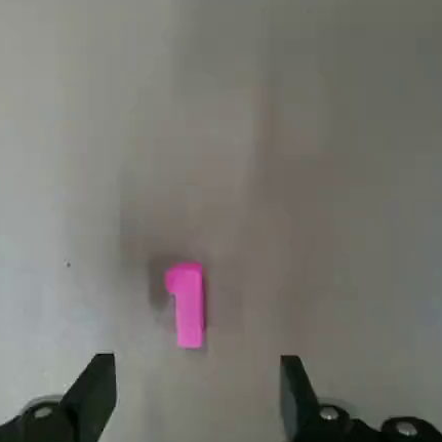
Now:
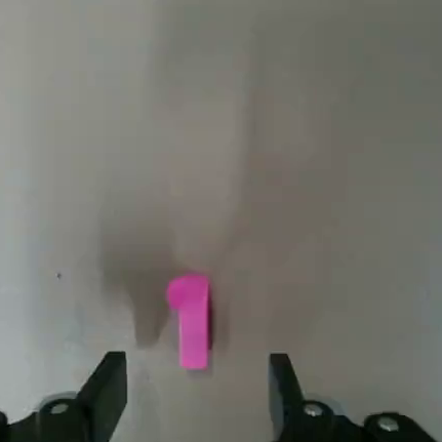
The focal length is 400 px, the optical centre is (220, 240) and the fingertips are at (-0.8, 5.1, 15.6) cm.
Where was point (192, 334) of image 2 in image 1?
[188, 317]
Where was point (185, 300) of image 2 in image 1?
[181, 287]
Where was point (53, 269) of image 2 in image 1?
[63, 259]
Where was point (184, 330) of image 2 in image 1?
[180, 313]
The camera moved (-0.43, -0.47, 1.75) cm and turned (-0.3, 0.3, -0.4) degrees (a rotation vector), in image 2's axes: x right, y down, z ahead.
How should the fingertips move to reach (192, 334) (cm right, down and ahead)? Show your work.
Same point in image 1: (188, 317)
Lens distortion: small
Corrected for the turn = (188, 317) rotated by (0.3, -0.3, 0.4) degrees = (185, 315)
Shift in y = 315 − 334 = -19 px
Pixels from centre = 315 − 240 = 75 px
Depth = (focal length × move down − pixels from centre × move ahead) / shift = (400 × (-0.47) − 75 × 1.75) / (-19) = (-188 − 131.25) / (-19) = -319.25 / (-19) = 16.8 cm
Right of the camera = (x − centre x) × depth / focal length = (192 − 220) × 16.8 / 400 = -1.2 cm
Down from the camera = (y − centre y) × depth / focal length = (334 − 240) × 16.8 / 400 = 3.9 cm
Offset = (right, down, depth) − fingertips = (-1.2, 3.9, 16.8) − (-0.8, 5.1, 15.6) = (-0.4, -1.2, 1.2) cm
Between the fingers? maybe
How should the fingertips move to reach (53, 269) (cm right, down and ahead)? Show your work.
Same point in image 1: (63, 259)
Lens distortion: small
Corrected for the turn = (63, 259) rotated by (0.3, -0.3, 0.4) degrees = (60, 256)
Shift in y = 256 − 269 = -13 px
Pixels from centre = 256 − 240 = 16 px
Depth = (focal length × move down − pixels from centre × move ahead) / shift = (400 × (-0.47) − 16 × 1.75) / (-13) = (-188 − 28) / (-13) = -216 / (-13) = 16.6 cm
Right of the camera = (x − centre x) × depth / focal length = (53 − 220) × 16.6 / 400 = -6.9 cm
Down from the camera = (y − centre y) × depth / focal length = (269 − 240) × 16.6 / 400 = 1.2 cm
Offset = (right, down, depth) − fingertips = (-6.9, 1.2, 16.6) − (-0.8, 5.1, 15.6) = (-6.1, -3.9, 1.0) cm
Between the fingers? no
